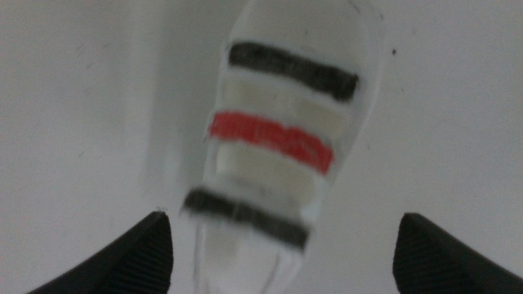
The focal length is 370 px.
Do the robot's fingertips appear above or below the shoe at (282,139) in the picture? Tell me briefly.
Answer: In the picture, the robot's fingertips are below the shoe at (282,139).
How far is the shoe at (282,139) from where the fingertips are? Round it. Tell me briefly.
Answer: The gap between the jaw tips and the shoe at (282,139) is about 4 centimetres.
